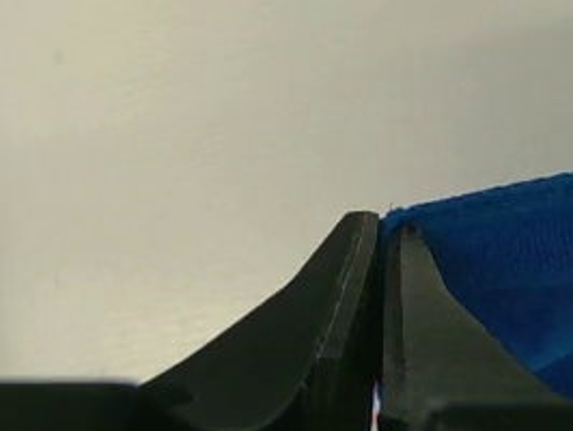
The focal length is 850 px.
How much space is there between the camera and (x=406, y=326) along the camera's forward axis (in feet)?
0.310

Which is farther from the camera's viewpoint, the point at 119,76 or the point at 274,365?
the point at 119,76

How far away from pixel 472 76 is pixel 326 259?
24.7cm

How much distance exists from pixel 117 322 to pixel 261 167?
0.084m

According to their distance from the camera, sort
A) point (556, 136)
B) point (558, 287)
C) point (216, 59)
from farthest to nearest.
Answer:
point (216, 59)
point (556, 136)
point (558, 287)

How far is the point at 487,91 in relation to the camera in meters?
0.346

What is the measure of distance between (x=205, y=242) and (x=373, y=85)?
9.5cm

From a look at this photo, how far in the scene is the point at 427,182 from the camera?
1.124ft

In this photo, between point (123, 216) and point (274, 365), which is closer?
point (274, 365)

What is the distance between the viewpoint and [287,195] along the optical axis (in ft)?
1.151

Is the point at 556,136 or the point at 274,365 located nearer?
the point at 274,365

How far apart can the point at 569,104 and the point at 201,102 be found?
15.5 centimetres

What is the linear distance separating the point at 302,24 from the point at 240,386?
30.1cm

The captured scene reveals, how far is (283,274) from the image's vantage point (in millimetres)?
345

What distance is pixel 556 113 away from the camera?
340 mm

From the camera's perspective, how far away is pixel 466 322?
9.5cm

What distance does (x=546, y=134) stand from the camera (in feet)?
1.111

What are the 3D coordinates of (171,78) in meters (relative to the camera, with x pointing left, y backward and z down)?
(0.048, -0.368, -0.059)

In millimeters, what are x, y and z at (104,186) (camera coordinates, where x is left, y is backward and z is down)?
(74, -364, -13)

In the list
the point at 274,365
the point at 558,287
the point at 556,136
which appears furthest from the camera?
the point at 556,136

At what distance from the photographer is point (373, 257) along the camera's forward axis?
12.1 centimetres

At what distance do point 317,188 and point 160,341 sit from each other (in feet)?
0.282

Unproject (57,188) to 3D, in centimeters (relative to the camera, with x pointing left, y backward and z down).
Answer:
(9.3, -36.6, -1.2)
